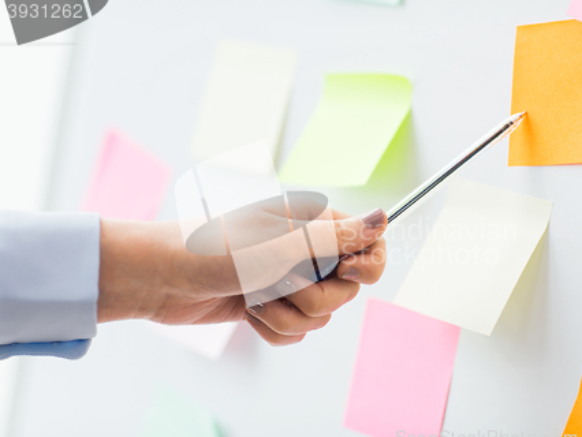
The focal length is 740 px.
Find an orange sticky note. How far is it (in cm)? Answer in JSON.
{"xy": [566, 93], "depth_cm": 35.8}
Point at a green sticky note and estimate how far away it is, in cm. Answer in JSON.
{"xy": [349, 130], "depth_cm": 41.7}
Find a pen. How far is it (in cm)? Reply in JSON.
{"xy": [437, 180], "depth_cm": 36.0}
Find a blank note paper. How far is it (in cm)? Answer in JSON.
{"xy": [474, 254], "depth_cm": 37.5}
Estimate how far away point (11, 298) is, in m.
0.346
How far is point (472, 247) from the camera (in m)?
0.377
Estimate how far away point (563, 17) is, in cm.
36.1
